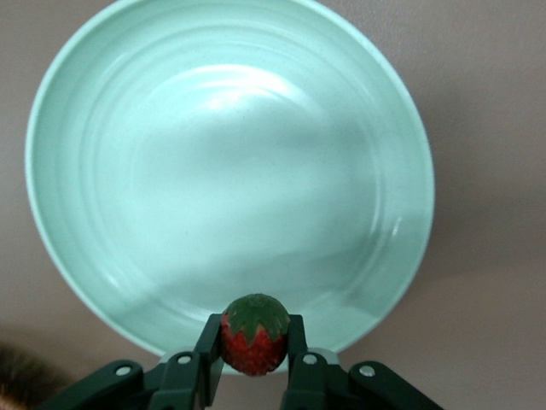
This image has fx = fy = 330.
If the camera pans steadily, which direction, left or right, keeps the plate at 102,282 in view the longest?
left
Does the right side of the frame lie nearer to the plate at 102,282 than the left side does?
no
